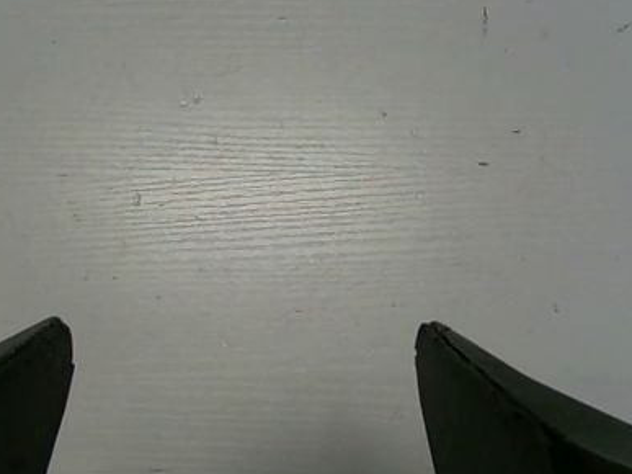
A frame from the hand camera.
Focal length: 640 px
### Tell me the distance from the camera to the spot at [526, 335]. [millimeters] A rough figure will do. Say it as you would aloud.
two hundred ninety-four millimetres

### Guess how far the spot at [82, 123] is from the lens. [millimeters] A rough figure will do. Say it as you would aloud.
three hundred eight millimetres

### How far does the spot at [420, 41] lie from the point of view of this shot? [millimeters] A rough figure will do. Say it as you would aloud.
three hundred eleven millimetres

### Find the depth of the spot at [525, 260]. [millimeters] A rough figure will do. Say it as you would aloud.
two hundred ninety-eight millimetres

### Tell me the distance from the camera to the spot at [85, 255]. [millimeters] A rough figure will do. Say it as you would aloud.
three hundred one millimetres

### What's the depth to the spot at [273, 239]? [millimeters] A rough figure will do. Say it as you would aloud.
three hundred one millimetres

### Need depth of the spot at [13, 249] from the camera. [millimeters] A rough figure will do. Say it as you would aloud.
three hundred one millimetres

